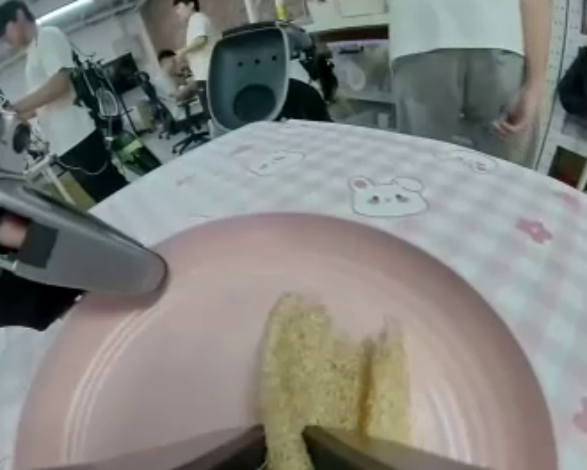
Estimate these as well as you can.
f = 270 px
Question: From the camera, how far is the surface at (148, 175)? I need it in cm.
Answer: It's about 48 centimetres away.

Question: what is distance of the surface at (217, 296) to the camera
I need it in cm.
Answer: Depth: 15 centimetres.

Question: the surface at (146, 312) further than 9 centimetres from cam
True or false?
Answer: true

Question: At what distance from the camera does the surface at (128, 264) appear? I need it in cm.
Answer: 13 centimetres.

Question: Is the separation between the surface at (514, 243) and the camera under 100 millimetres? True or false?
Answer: false

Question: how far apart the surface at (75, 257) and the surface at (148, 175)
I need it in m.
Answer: Close to 0.44 metres.

